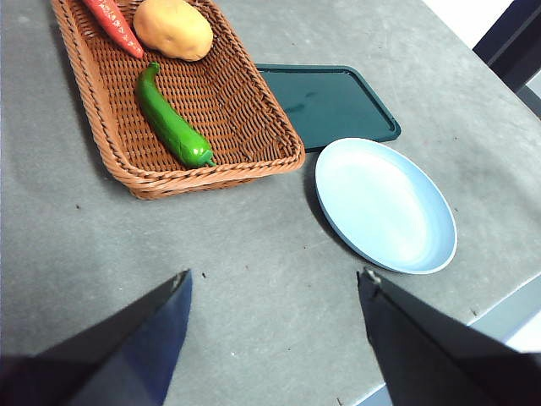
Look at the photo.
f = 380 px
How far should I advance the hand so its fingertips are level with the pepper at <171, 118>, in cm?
roughly 26.7 centimetres
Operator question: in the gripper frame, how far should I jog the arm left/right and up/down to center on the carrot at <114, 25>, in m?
left 0.178 metres / up 0.106 metres
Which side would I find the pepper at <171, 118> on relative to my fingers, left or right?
left
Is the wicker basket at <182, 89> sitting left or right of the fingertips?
left
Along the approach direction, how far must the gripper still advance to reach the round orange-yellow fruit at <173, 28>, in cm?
roughly 36.4 centimetres
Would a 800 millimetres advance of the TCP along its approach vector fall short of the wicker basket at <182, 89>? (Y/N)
N
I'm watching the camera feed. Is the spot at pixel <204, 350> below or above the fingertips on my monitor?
below
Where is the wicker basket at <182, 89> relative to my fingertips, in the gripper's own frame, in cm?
left 11.2 centimetres / up 3.9 centimetres / forward 35.9 centimetres
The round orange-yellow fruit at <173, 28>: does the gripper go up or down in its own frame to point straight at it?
up
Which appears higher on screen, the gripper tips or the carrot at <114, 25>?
the carrot at <114, 25>
